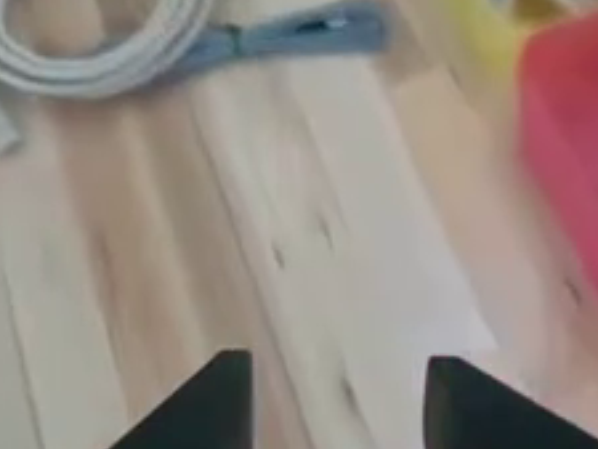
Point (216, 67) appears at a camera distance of 48 cm.
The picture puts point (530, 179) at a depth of 44 cm.
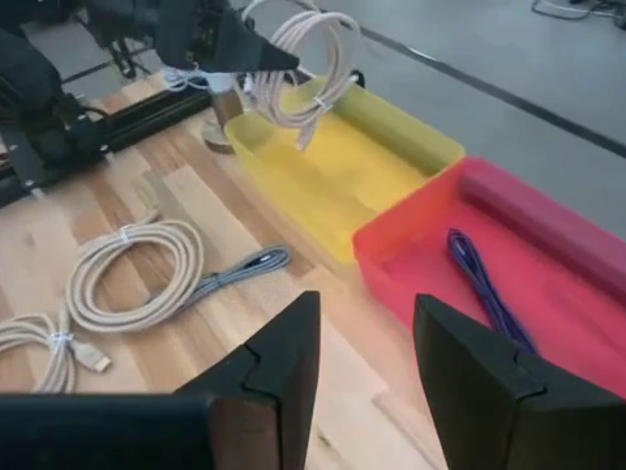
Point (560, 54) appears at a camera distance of 224 cm.
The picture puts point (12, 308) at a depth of 49 cm.
